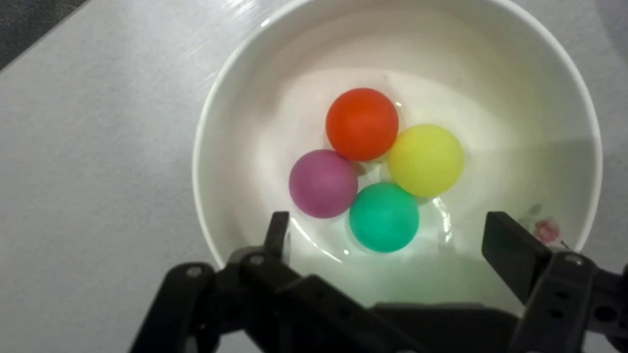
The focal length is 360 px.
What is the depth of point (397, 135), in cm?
19.6
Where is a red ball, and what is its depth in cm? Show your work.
Position in the image: (362, 124)
Opposite edges: (362, 87), (362, 161)
Size in pixels = 161 − 87 = 74 px
Real size ≈ 3.9 cm
Depth = focal length × real size ÷ size in pixels = 360 × 3.9 ÷ 74 = 19.0 cm
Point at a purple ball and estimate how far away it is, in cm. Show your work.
Position in the image: (323, 183)
Opposite edges: (292, 168), (353, 199)
Size in pixels = √((353 − 292)² + (199 − 168)²) = 68 px
Real size ≈ 3.8 cm
Depth = focal length × real size ÷ size in pixels = 360 × 3.8 ÷ 68 = 20.1 cm
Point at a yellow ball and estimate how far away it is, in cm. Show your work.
Position in the image: (426, 160)
Opposite edges: (395, 141), (458, 179)
Size in pixels = √((458 − 395)² + (179 − 141)²) = 74 px
Real size ≈ 3.8 cm
Depth = focal length × real size ÷ size in pixels = 360 × 3.8 ÷ 74 = 18.5 cm
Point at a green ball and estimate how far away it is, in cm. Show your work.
Position in the image: (384, 216)
Opposite edges: (353, 202), (416, 233)
Size in pixels = √((416 − 353)² + (233 − 202)²) = 70 px
Real size ≈ 3.7 cm
Depth = focal length × real size ÷ size in pixels = 360 × 3.7 ÷ 70 = 19.0 cm
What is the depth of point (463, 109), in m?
0.19
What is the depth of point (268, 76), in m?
0.19
